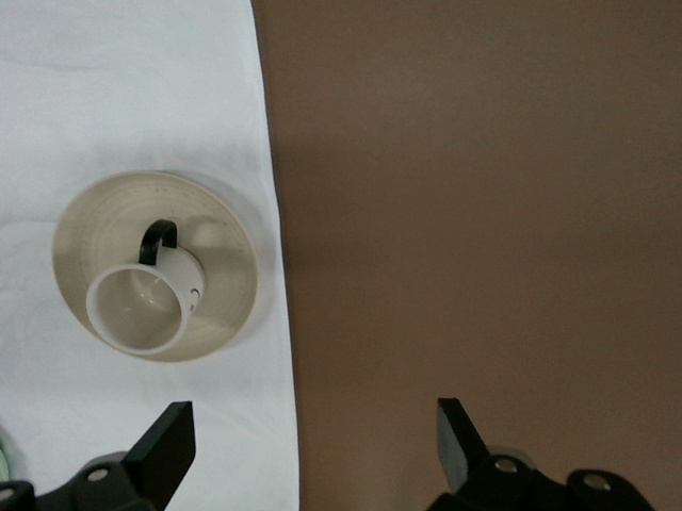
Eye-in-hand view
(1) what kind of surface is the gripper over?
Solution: Brown surface partly covered by a white cloth
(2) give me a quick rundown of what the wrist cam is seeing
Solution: A white mug with a black handle is lying tipped over in a round beige dish on a white cloth at the left. The right side is a bare brown surface. Two black gripper fingers show at the bottom, and a sliver of something pale green is cut off at the lower left edge.
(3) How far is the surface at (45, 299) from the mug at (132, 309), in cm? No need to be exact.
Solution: 11 cm.
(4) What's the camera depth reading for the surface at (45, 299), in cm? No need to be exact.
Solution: 49 cm.
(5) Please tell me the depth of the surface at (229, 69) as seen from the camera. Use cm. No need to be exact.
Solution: 41 cm.
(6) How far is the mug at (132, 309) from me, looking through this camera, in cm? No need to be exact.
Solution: 47 cm.
